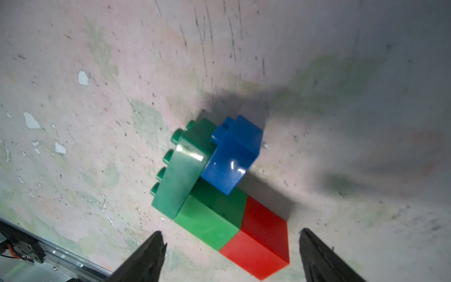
The distance between the lens and the green square brick at 210,214 is 10.5 cm.
The red square brick at 257,250 measures 3.9 cm across.
Going straight from the green square brick at 210,214 to the red square brick at 257,250 covers 4.0 cm.
